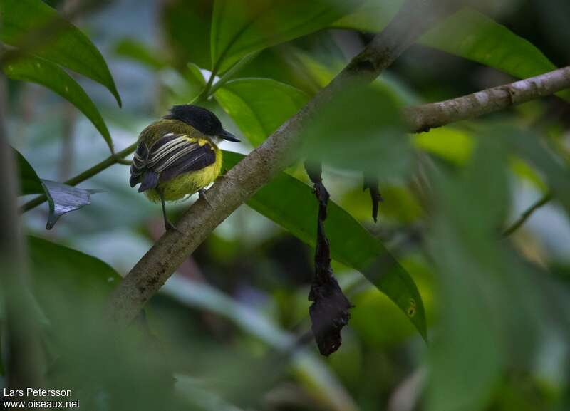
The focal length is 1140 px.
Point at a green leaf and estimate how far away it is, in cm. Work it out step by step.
Location: (340, 238)
Opposite edges: (224, 153), (425, 313)
Size in pixels = √((425 - 224)² + (313 - 153)²) = 257 px
True size ≈ 10.7 cm
Depth = focal length × true size / size in pixels = 1140 × 10.7 / 257 = 47.5 cm
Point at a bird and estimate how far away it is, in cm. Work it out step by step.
Location: (179, 155)
Opposite edges: (147, 196), (210, 111)
Size in pixels = √((210 - 147)² + (196 - 111)²) = 106 px
True size ≈ 5.8 cm
Depth = focal length × true size / size in pixels = 1140 × 5.8 / 106 = 62.4 cm
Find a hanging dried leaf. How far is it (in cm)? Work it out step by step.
Location: (325, 281)
Opposite edges: (316, 165), (330, 353)
Size in pixels = √((330 - 316)² + (353 - 165)²) = 189 px
True size ≈ 7.5 cm
Depth = focal length × true size / size in pixels = 1140 × 7.5 / 189 = 45.2 cm
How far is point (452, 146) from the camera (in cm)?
77.8
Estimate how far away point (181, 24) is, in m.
0.850
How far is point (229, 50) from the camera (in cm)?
47.0
